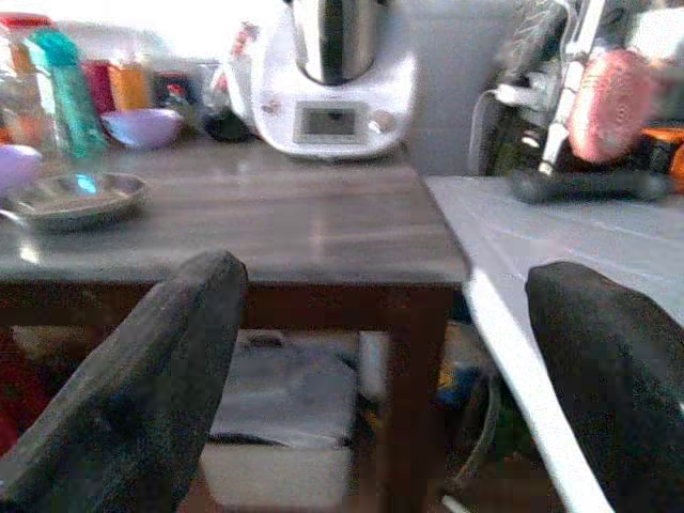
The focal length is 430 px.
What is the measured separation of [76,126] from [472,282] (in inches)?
26.97

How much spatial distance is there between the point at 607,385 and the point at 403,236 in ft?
1.145

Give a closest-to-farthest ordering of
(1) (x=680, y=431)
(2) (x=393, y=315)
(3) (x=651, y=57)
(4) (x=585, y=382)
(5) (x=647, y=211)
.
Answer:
(1) (x=680, y=431), (4) (x=585, y=382), (2) (x=393, y=315), (5) (x=647, y=211), (3) (x=651, y=57)

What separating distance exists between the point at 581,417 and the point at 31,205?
0.543 meters

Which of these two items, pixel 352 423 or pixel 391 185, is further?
pixel 352 423

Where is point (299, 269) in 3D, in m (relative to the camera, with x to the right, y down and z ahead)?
(-0.035, 0.015, 0.364)

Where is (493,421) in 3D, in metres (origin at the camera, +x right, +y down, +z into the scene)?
(0.273, 0.305, 0.774)

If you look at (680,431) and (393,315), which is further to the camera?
(393,315)

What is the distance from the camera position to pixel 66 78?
68.0 cm

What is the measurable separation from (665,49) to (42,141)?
3.208ft

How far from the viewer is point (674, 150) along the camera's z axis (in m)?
0.530

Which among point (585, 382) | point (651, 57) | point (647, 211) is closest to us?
point (585, 382)

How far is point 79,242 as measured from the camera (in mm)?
404

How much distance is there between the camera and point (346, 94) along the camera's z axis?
0.697m

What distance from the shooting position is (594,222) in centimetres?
45.2

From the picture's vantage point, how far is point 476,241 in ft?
1.345

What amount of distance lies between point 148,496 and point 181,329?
0.023 m

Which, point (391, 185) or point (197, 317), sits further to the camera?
point (391, 185)

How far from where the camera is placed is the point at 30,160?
19.40 inches

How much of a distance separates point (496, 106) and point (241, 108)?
0.480 meters

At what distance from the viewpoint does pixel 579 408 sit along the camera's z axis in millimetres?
80

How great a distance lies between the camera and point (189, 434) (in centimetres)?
7.0

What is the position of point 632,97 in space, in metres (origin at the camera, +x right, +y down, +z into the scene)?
(0.365, -0.193, 0.540)
